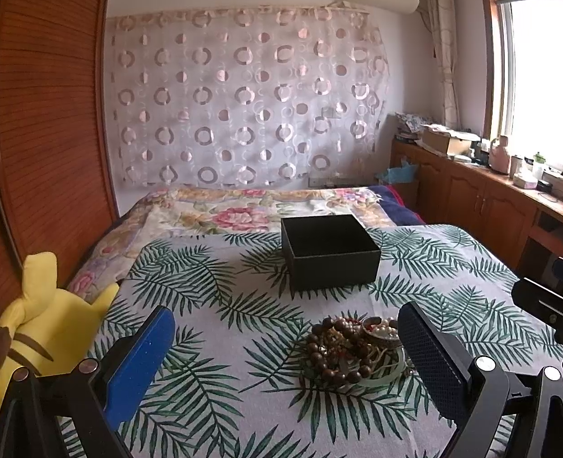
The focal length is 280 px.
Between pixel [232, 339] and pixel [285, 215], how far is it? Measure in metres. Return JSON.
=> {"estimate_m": 1.04}
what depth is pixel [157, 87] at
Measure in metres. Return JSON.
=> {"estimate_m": 1.82}
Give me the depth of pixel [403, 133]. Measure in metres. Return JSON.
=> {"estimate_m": 2.13}
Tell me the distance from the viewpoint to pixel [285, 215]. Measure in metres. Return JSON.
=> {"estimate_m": 1.32}
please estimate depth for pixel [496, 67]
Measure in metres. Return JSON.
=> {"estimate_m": 1.32}
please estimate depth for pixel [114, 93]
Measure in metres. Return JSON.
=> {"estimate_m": 1.76}
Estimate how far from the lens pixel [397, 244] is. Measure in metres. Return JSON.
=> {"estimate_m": 0.50}
